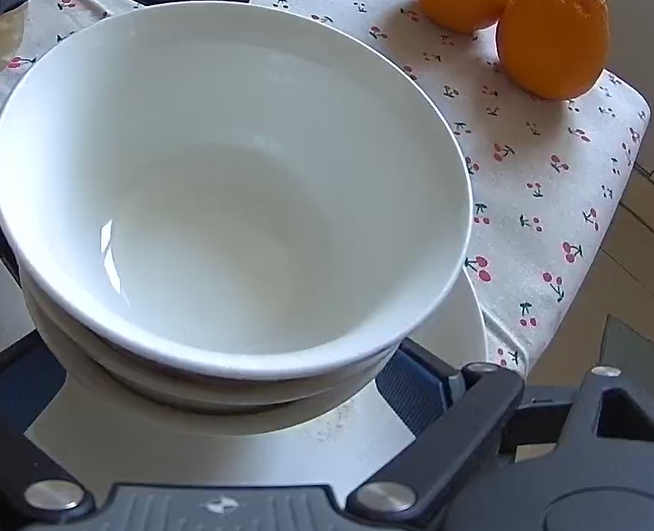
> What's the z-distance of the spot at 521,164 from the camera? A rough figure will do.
roughly 32 centimetres
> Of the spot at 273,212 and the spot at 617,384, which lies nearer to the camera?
the spot at 617,384
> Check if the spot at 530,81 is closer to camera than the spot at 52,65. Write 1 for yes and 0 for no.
0
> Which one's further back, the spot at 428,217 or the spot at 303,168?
the spot at 303,168
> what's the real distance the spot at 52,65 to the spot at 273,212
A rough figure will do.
roughly 7 centimetres
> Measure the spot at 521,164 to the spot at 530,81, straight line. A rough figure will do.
roughly 7 centimetres
